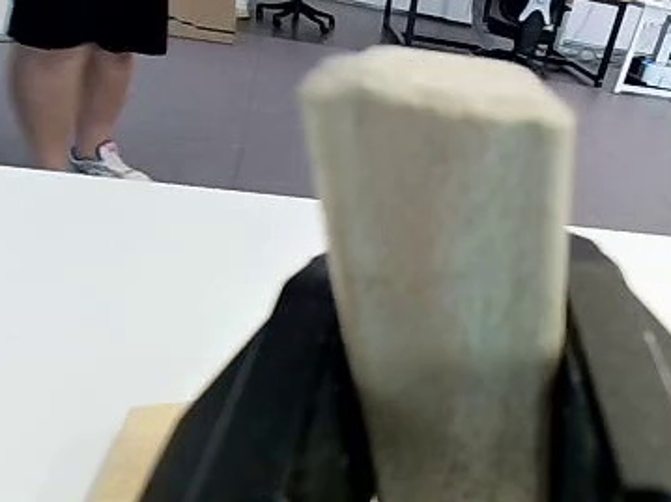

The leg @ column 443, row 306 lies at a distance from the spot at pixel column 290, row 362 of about 1.7 cm.
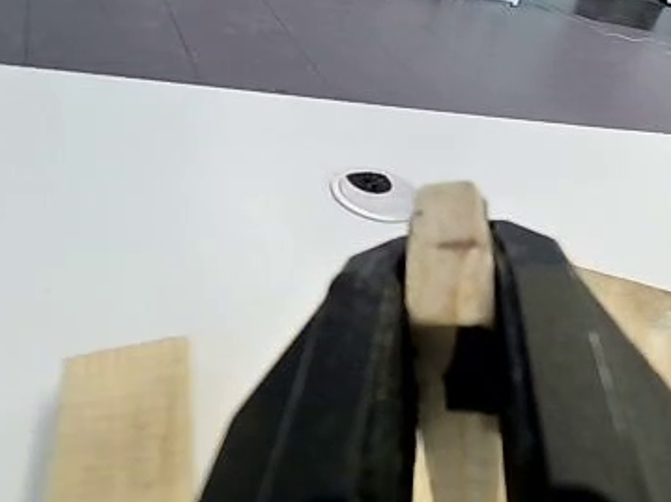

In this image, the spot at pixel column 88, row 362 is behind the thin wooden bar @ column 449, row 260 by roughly 12.8 cm.
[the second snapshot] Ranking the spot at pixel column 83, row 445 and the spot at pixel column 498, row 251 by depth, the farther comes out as the spot at pixel column 83, row 445.
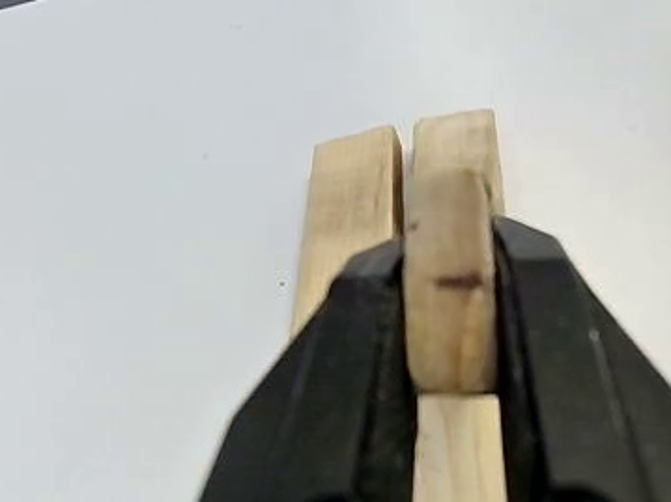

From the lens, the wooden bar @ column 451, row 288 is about 7.3 cm away.
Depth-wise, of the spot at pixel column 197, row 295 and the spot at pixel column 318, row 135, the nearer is the spot at pixel column 197, row 295.
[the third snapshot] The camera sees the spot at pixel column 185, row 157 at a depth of 26.2 cm.
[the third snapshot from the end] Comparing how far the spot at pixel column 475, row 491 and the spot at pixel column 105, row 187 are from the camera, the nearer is the spot at pixel column 475, row 491.
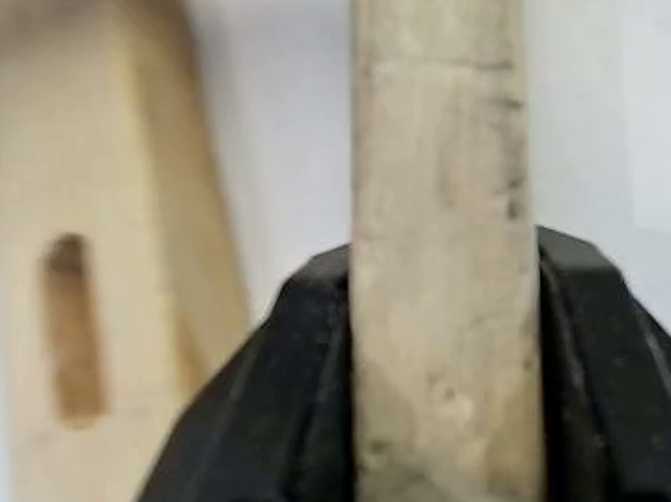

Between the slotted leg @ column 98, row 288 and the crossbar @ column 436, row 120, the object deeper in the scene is the slotted leg.
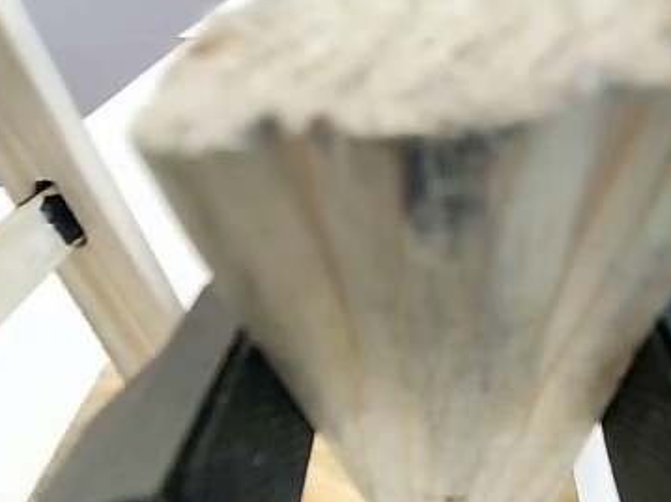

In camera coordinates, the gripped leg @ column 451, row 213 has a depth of 5.0 cm.
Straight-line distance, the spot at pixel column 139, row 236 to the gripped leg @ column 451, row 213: 18.2 cm.
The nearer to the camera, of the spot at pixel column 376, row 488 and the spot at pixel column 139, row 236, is the spot at pixel column 376, row 488.
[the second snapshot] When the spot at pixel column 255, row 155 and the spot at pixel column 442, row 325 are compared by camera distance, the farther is the spot at pixel column 255, row 155.
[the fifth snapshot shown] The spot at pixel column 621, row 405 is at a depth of 6.6 cm.
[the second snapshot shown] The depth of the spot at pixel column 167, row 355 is 21.0 cm.
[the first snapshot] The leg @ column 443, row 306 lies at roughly 5.8 cm from the camera.
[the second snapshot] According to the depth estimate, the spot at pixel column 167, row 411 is 19.1 cm from the camera.
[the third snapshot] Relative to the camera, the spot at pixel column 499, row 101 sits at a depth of 24.1 cm.
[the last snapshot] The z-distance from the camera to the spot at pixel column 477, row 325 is 5.8 cm.
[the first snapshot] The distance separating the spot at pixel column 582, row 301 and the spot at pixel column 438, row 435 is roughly 2.3 cm.
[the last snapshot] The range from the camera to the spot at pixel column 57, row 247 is 19.9 cm.
